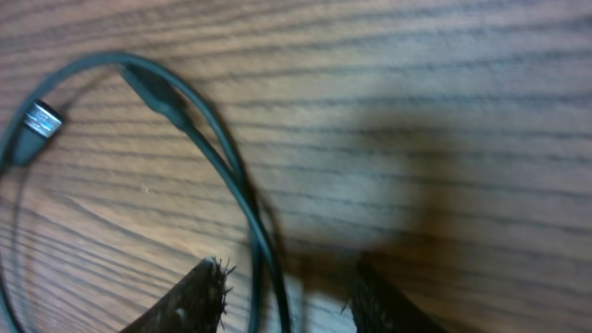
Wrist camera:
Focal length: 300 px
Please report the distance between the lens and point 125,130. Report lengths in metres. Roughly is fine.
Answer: 0.13 metres
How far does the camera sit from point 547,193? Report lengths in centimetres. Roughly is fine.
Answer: 8 centimetres
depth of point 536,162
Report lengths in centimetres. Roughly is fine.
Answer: 8 centimetres
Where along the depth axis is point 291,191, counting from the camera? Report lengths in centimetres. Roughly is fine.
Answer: 11 centimetres
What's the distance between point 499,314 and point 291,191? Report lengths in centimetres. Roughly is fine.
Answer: 7 centimetres
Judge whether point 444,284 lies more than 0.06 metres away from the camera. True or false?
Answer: True
